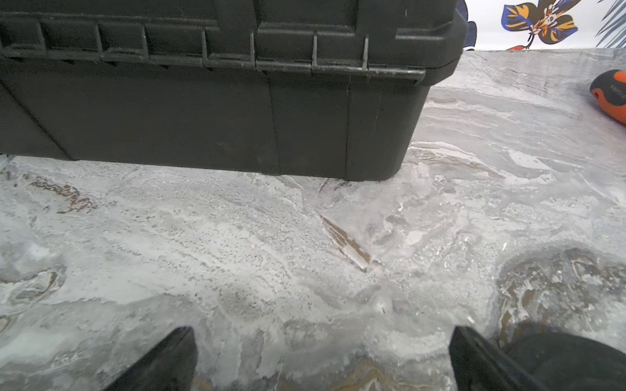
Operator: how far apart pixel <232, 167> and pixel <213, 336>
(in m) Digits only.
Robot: 0.126
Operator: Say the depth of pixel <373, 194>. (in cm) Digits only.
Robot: 21.7
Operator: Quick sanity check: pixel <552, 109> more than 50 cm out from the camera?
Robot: nope
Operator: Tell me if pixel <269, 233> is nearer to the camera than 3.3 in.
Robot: nope
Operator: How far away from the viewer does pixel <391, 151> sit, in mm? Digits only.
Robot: 192
